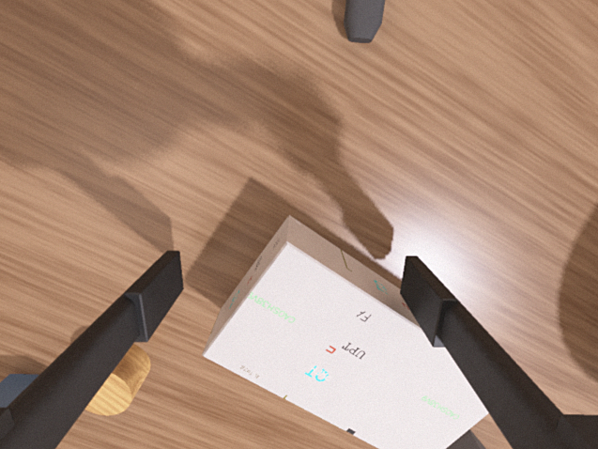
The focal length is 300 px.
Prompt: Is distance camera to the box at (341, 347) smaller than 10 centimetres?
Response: No.

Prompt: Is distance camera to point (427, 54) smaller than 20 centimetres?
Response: Yes.

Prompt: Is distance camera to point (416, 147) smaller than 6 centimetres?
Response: No.

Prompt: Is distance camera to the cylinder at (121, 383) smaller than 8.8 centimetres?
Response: No.

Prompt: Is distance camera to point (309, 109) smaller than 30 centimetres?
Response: Yes.

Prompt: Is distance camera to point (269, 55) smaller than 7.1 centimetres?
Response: No.

